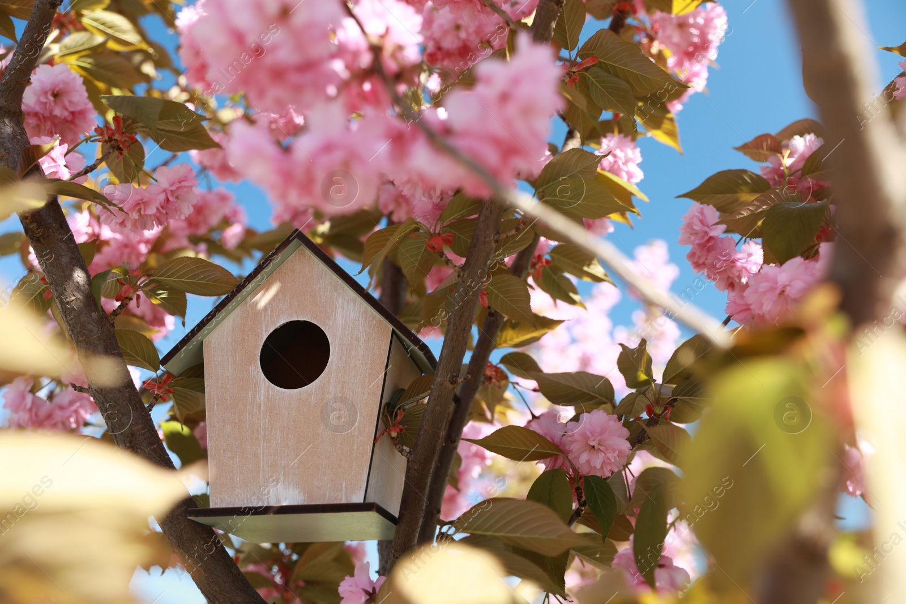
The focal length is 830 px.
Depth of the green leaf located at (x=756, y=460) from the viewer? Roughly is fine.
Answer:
27 cm.
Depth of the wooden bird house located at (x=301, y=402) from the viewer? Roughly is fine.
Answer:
58 cm.
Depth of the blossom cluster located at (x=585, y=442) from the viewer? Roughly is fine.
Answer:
59 cm.
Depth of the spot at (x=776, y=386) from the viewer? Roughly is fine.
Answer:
27 cm.
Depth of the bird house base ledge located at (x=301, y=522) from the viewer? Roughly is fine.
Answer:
57 cm.
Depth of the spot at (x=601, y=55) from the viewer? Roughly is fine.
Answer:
60 cm.
